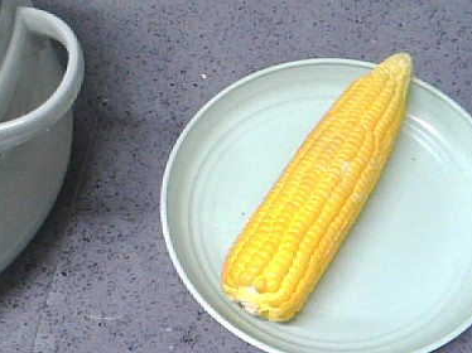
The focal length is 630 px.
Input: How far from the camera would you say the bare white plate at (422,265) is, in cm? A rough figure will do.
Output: 35 centimetres
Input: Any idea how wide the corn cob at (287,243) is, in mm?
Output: 45 millimetres
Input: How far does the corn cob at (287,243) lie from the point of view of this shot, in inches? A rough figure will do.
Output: 12 inches
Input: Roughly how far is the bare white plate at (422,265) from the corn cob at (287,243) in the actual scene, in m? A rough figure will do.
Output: 0.09 metres
